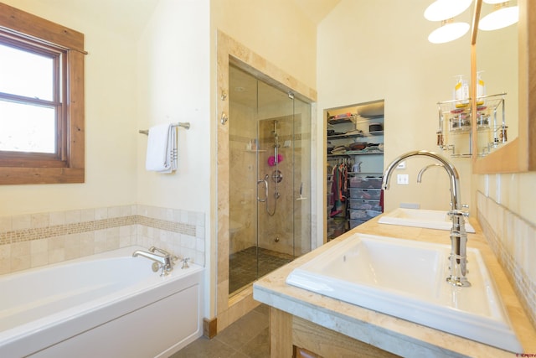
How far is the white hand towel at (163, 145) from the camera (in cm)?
199.7
